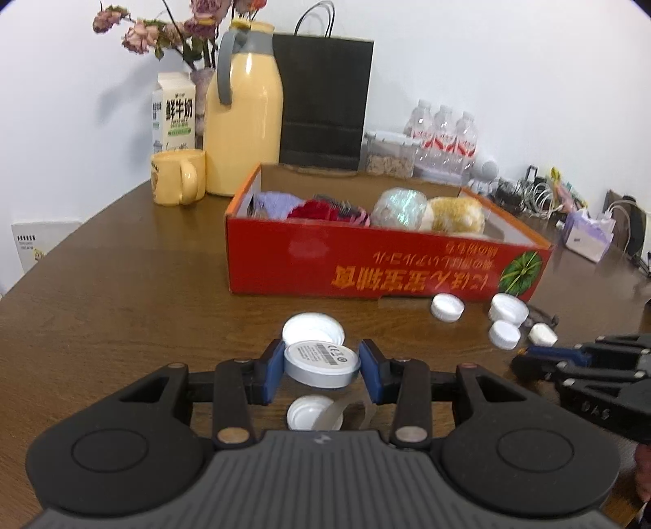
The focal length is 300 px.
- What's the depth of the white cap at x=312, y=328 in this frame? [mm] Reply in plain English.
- In camera coordinates, the white cap at x=312, y=328 has a depth of 206 mm.
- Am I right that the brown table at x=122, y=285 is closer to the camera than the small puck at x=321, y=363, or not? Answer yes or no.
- no
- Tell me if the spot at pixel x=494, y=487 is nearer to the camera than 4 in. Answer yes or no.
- yes
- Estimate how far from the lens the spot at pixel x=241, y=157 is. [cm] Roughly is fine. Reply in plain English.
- Looking through the camera, the spot at pixel x=241, y=157 is about 47 cm away.
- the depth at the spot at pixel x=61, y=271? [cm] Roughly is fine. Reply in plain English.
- The estimated depth of the spot at pixel x=61, y=271 from the camera is 25 cm.
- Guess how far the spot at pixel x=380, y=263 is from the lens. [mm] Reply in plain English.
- The range from the camera to the spot at pixel x=380, y=263 is 248 mm.
